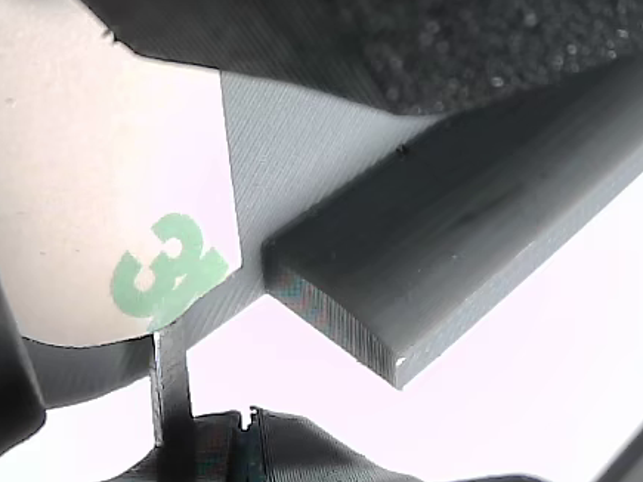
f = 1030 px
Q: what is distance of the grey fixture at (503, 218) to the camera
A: 12.2 cm.
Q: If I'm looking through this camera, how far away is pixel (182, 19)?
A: 6.1 cm.
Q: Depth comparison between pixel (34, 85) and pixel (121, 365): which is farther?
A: Pixel (121, 365).
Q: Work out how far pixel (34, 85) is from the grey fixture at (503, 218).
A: 6.3 cm.
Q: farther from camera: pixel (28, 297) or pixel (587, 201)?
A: Pixel (587, 201).
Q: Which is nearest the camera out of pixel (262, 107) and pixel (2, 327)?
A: Pixel (2, 327).
